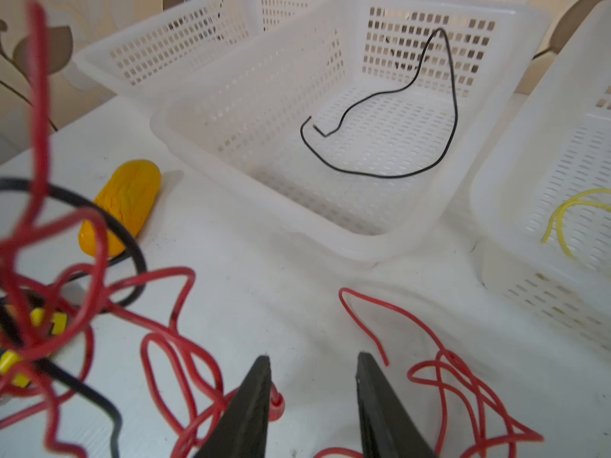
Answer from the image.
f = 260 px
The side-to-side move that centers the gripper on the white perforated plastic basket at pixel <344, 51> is 52 millimetres right.
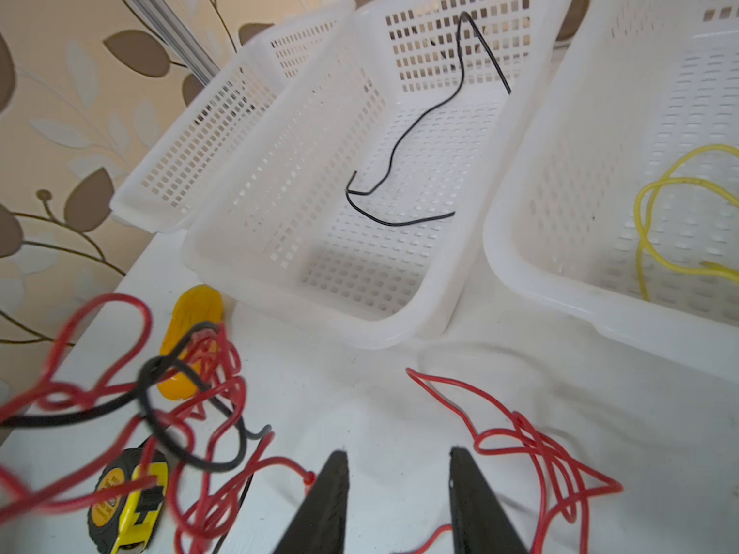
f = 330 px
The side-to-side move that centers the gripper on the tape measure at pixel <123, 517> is 225 millimetres left.
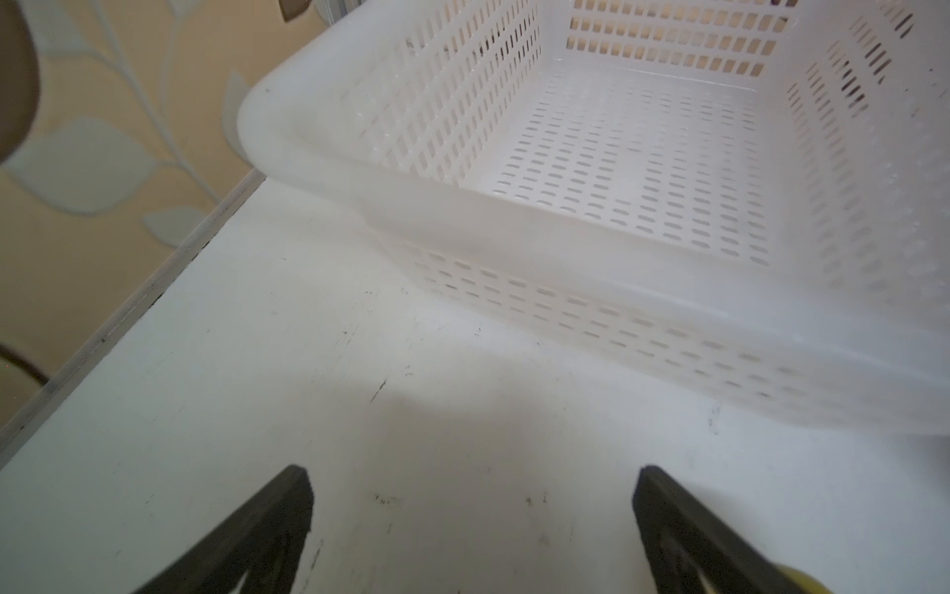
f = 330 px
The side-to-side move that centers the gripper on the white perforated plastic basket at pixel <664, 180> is 134 millimetres right.
